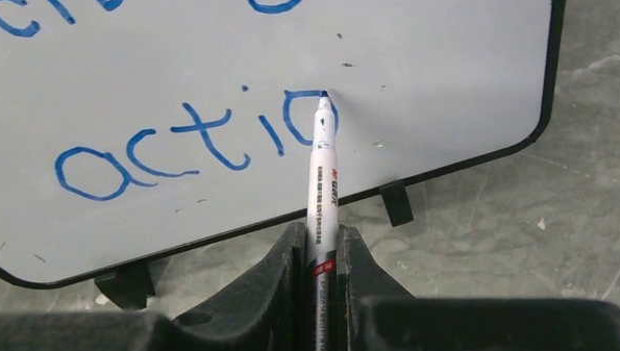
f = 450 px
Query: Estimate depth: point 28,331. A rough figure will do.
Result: 4 centimeters
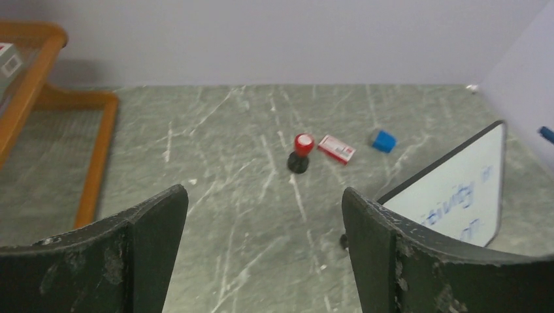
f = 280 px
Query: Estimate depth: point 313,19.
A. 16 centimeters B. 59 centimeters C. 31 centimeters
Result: B.
